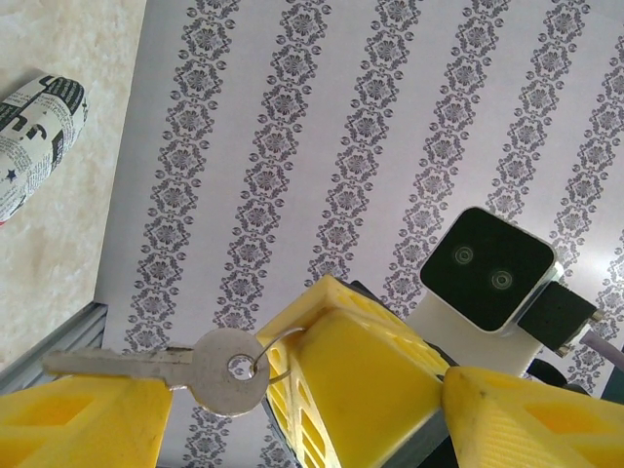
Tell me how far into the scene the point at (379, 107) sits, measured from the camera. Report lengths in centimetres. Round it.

~60 centimetres

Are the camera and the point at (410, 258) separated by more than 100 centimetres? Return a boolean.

false

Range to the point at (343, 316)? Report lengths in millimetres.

~89 millimetres

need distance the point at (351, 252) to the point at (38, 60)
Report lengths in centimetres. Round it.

~48 centimetres

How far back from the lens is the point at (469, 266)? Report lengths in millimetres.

~159 millimetres

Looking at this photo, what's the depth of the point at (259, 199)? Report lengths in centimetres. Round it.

~61 centimetres

